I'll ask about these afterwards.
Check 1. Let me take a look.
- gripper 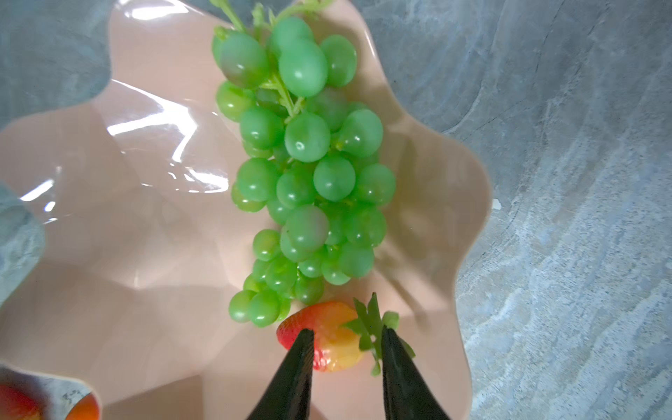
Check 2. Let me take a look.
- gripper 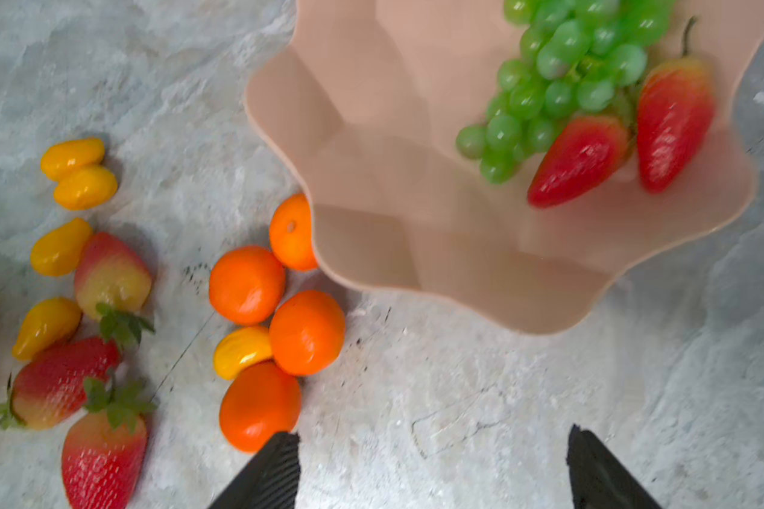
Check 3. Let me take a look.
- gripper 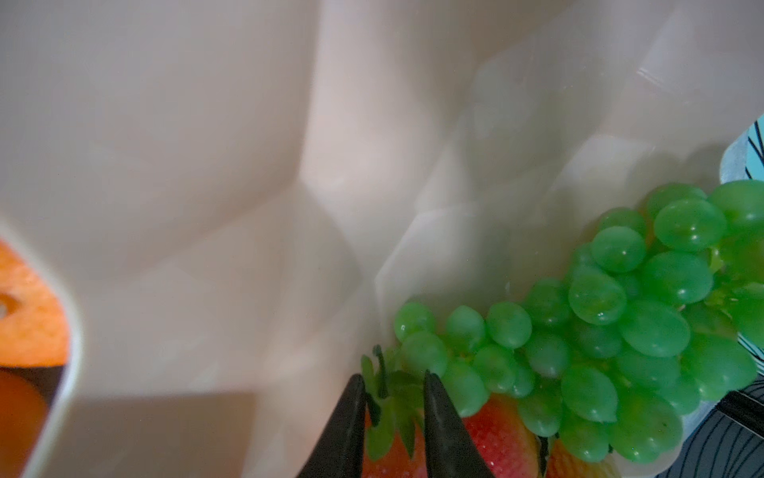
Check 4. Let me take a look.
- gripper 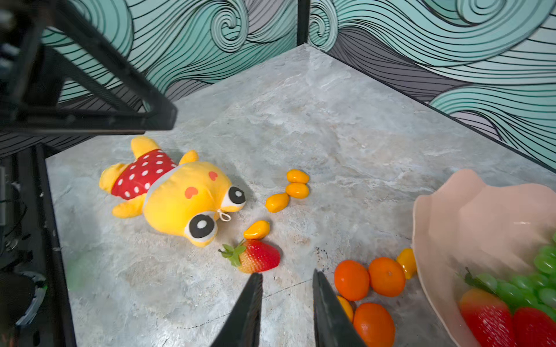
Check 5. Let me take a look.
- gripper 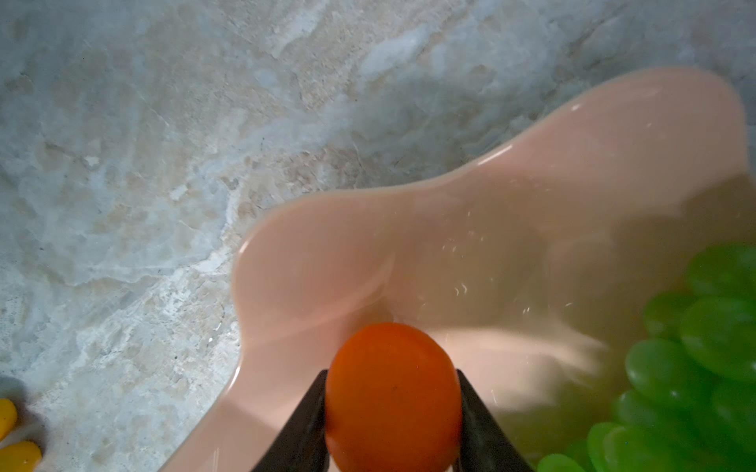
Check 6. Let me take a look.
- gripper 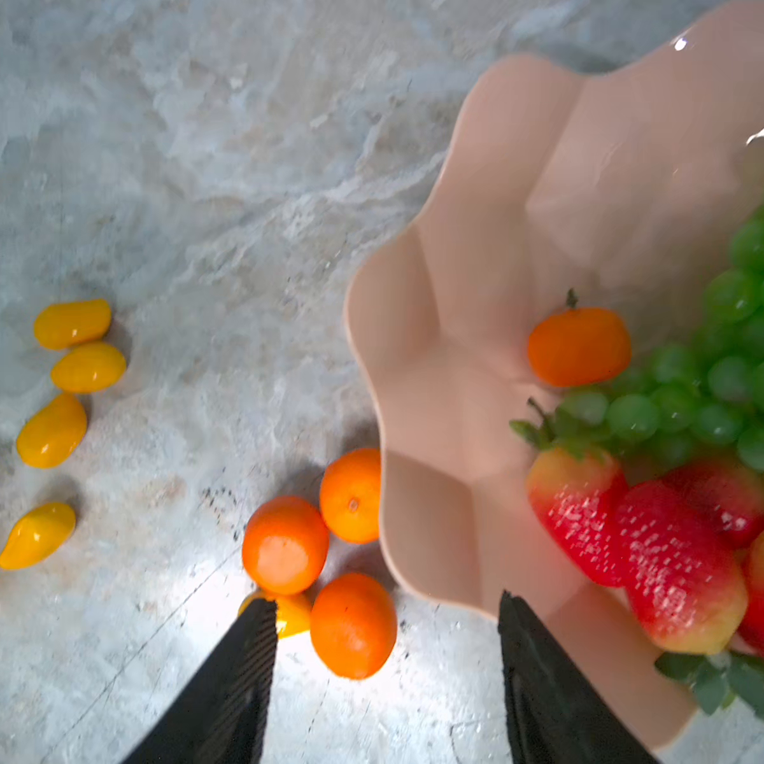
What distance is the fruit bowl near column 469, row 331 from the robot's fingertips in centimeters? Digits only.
13.9

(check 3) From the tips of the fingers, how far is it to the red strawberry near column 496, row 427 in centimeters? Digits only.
5.8

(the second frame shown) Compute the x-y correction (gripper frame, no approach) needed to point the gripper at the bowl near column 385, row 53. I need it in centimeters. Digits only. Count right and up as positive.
-2.4, 6.0

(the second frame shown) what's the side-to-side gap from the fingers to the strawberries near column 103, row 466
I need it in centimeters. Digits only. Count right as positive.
-17.5

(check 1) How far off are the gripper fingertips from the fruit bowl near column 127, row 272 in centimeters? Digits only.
15.7

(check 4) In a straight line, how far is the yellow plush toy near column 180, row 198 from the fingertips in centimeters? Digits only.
19.9

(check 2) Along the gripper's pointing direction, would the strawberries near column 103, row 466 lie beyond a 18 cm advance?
No.

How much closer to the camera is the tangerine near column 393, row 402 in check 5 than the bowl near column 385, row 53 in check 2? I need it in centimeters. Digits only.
18.8

